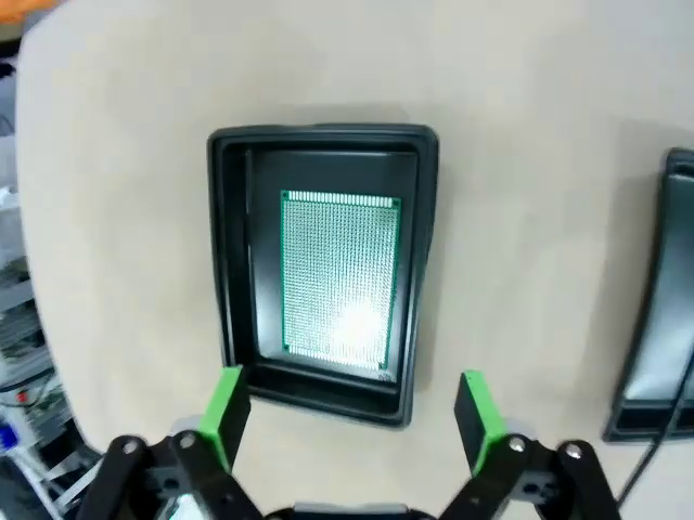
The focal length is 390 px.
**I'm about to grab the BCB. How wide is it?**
8.0 centimetres

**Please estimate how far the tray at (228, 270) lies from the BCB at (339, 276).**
7.4 centimetres

